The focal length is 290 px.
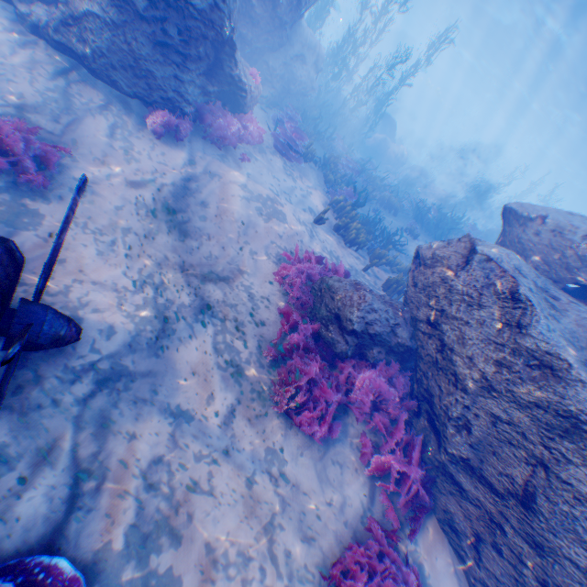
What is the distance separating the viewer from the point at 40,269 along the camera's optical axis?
13.7ft

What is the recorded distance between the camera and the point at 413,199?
16.5m

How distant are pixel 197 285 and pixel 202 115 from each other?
204 inches

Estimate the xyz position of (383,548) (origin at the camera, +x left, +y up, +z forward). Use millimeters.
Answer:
(-1273, -3600, 4137)

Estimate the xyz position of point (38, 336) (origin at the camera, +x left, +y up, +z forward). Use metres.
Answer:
(2.63, -0.44, 3.03)

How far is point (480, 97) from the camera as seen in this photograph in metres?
50.7

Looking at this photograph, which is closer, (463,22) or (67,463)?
(67,463)

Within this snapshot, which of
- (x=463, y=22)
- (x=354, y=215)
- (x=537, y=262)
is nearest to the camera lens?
(x=537, y=262)

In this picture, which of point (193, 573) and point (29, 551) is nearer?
point (29, 551)

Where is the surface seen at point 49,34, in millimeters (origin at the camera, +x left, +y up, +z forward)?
(5186, 5518, 6250)

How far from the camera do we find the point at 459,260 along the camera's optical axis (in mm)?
5453

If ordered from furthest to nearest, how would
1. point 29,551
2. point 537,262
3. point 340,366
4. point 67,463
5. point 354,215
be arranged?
point 354,215 → point 537,262 → point 340,366 → point 67,463 → point 29,551

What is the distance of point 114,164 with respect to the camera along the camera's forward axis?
6.15m

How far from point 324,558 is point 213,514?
65.1 inches

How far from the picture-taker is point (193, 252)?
602 cm

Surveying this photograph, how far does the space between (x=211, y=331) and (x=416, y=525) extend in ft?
14.8

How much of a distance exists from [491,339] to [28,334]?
18.1 ft

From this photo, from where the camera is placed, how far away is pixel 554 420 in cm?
390

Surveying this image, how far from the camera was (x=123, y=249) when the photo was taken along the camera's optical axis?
5152 mm

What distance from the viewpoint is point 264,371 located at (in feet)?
17.1

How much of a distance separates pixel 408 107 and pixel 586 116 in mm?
37526

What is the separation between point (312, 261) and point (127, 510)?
541 centimetres

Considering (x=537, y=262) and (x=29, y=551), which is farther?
(x=537, y=262)
